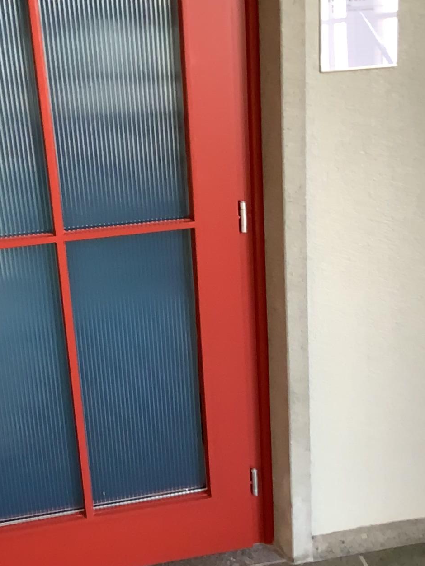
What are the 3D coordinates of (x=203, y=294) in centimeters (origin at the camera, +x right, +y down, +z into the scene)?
(-3, 3, 210)

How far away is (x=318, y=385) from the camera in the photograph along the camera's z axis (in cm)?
222

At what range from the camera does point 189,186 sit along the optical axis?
2.01 m

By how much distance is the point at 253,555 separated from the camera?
7.75 ft

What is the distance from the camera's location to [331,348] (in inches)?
86.1

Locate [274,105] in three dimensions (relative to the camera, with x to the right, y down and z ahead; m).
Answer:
(0.16, -0.47, 1.88)

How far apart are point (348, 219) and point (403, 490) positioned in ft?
3.07

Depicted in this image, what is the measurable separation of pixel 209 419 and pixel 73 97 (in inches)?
40.8

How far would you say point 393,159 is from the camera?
2041 mm

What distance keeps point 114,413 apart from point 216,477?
40 cm

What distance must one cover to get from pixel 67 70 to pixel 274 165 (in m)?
0.61

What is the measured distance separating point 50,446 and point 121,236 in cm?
67

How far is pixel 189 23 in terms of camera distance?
6.09ft

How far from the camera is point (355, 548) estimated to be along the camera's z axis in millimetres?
2364

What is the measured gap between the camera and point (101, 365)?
6.79 feet

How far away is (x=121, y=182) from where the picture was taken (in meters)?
1.98

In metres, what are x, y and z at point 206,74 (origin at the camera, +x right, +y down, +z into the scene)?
(-0.02, -0.56, 1.91)

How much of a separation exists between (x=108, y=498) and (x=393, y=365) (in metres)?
0.96
